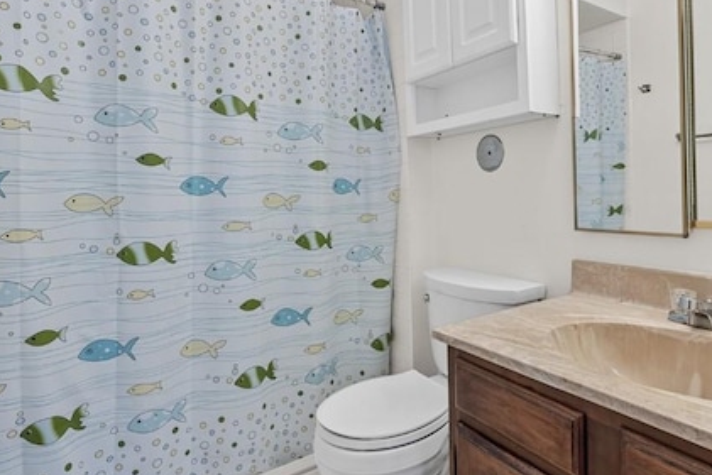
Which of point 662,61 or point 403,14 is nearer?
point 662,61

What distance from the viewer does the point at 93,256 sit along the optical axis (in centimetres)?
148

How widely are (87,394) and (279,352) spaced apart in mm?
593

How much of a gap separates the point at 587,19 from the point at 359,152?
3.32 feet

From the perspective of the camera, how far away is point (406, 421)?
1.39m

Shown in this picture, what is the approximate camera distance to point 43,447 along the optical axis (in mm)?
1473

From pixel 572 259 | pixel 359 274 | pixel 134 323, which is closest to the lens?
pixel 572 259

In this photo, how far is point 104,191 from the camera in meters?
1.48

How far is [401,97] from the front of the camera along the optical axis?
1.87m

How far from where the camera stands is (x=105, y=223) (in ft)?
4.88

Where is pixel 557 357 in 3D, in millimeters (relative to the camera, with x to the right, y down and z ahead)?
(391, 228, 826)

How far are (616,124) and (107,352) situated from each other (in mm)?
1679

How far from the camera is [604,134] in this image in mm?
1177

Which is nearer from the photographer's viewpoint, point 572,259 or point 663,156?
point 663,156

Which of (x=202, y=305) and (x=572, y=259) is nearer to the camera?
(x=572, y=259)

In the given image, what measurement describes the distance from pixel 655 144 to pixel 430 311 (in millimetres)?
947

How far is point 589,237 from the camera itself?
125 centimetres

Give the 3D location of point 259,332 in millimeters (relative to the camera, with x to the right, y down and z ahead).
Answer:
(-338, 339, 1747)

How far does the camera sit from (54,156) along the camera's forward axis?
1.41m

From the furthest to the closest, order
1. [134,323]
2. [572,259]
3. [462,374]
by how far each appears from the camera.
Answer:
[134,323]
[572,259]
[462,374]

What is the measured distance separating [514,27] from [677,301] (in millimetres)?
867

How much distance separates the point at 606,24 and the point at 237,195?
4.39ft

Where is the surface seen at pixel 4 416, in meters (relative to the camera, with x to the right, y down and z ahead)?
(-0.94, 0.48, 1.41)
